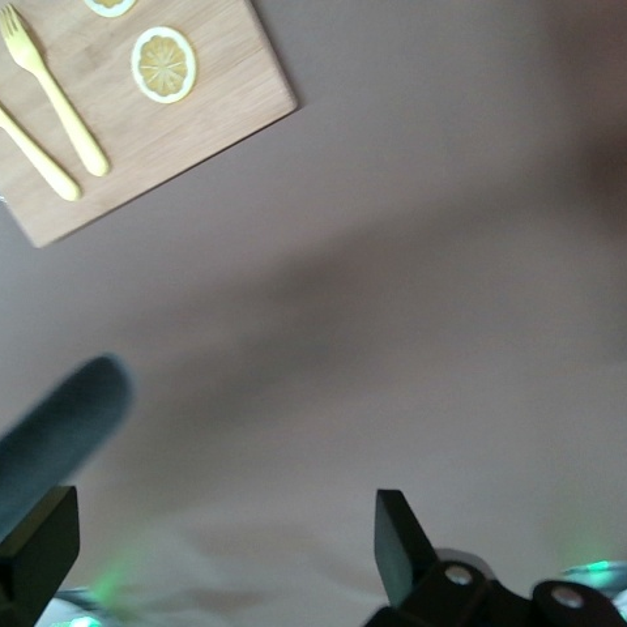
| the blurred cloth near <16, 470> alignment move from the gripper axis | 137 mm to the left and 49 mm down |
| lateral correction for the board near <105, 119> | Left |
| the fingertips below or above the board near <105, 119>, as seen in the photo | Below |
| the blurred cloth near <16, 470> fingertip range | 197 mm |
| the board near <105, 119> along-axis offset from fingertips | 335 mm |
